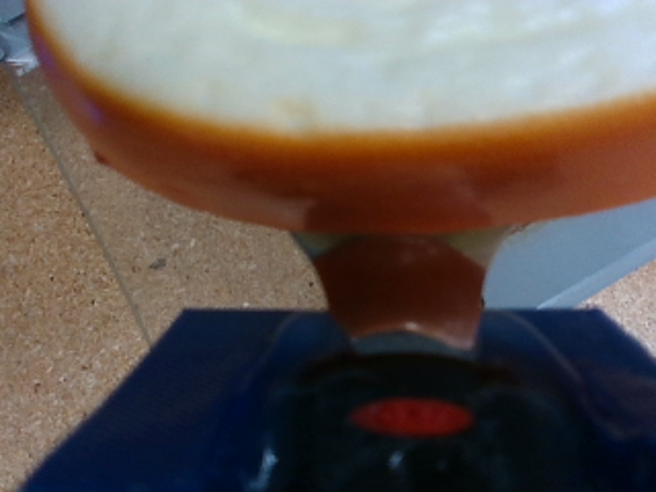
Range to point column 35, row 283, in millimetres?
256
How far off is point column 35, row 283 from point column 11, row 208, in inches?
1.4
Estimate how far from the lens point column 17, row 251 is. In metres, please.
0.260
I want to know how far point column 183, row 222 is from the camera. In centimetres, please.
25.5
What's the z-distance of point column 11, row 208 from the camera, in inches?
10.4
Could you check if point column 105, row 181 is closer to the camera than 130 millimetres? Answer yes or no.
No.
